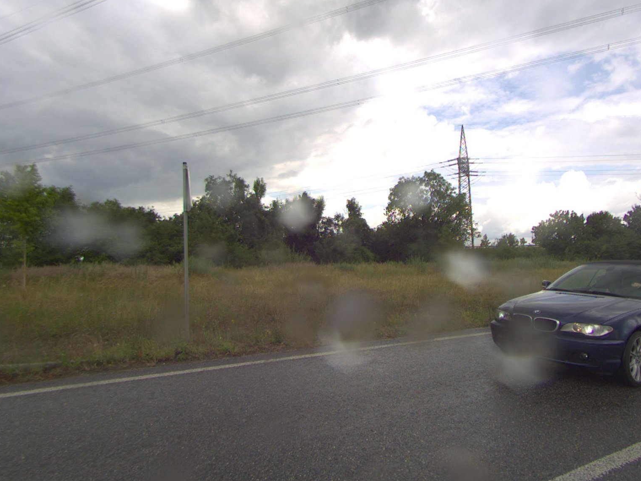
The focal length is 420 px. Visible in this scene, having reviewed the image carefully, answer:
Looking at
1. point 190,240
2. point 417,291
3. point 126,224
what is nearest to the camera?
point 417,291

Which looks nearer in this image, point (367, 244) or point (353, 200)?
point (353, 200)

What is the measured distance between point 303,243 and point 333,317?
42.0 m

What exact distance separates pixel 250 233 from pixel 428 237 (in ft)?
83.7

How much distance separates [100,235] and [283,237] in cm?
2310

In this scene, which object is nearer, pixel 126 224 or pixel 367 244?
pixel 126 224

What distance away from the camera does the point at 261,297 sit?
13834 mm

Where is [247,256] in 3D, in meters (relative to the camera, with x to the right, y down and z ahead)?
(-6.67, 1.36, 37.55)

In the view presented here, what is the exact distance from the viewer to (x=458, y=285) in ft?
67.9

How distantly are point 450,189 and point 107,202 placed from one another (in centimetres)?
4313

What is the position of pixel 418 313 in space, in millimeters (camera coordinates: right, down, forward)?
(2268, 1639, 9646)

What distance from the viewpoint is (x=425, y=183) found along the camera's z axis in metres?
58.3

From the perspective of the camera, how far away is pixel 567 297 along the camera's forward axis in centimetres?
569

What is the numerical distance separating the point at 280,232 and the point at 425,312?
41.3 metres

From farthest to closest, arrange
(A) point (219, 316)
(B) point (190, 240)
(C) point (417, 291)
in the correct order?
(B) point (190, 240)
(C) point (417, 291)
(A) point (219, 316)

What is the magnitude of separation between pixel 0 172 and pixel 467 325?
119ft

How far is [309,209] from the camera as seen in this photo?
164 ft

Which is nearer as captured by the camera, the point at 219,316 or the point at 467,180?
the point at 219,316

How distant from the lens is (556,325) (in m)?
5.72

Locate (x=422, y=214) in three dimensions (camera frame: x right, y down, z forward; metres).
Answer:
(13.31, -3.28, 54.71)

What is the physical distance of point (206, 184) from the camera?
43.2 m

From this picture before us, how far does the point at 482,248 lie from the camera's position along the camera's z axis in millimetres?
67320

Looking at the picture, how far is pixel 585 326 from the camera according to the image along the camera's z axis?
5344 mm
